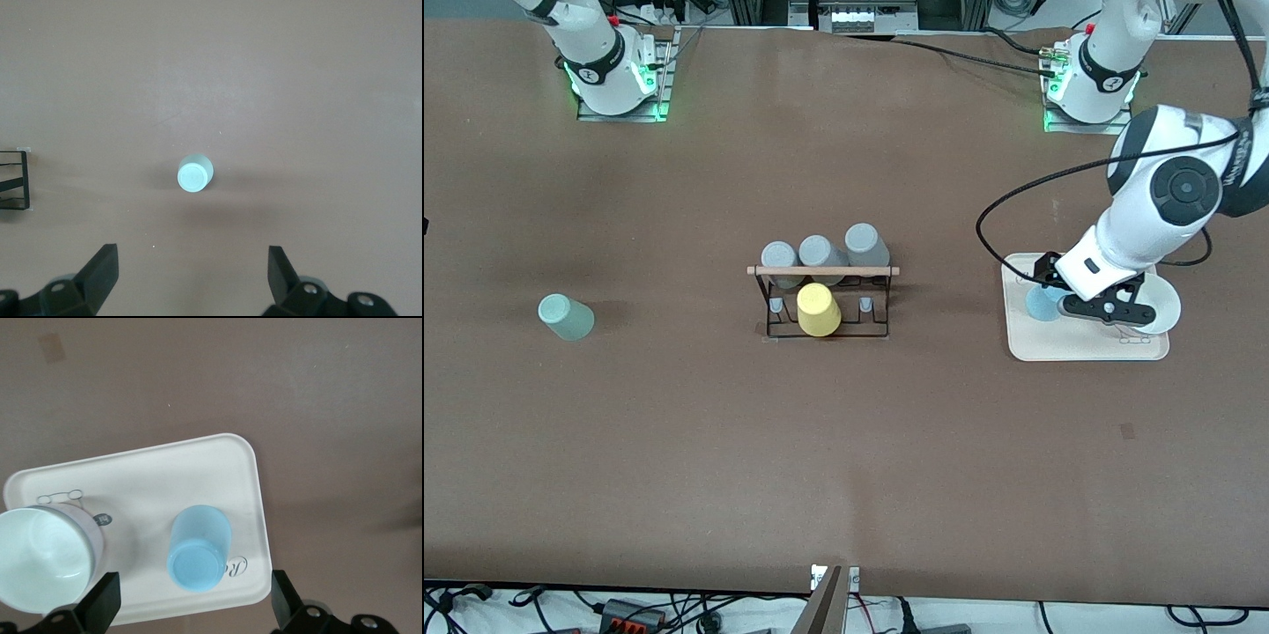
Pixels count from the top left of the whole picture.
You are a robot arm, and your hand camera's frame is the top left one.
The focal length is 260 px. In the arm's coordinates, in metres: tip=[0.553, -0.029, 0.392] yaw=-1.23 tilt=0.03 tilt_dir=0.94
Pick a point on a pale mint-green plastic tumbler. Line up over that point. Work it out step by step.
Pale mint-green plastic tumbler: pixel (194, 174)
Spot straight below the gripper: (209, 174)
Offset right in the image: about -0.025 m
Offset up in the image: about 0.005 m
Image right, in the arm's axes = (cos(yaw), sin(yaw)) = (cos(-1.23), sin(-1.23)) = (0.334, -0.942)
Image up, in the arm's axes = (-sin(yaw), cos(yaw)) = (0.942, 0.334)
Move = offset right * image right + offset up * image up = -0.025 * (0.334, -0.942) + 0.005 * (0.942, 0.334) = (-0.004, 0.025) m
Goal = tip + move = (0.553, -0.029) + (-0.004, 0.025) = (0.549, -0.004) m
Distance to move = sqrt((-0.004)^2 + 0.025^2) = 0.025 m
Lined up to begin with (within 0.02 m)? 0.025 >= 0.02, so no
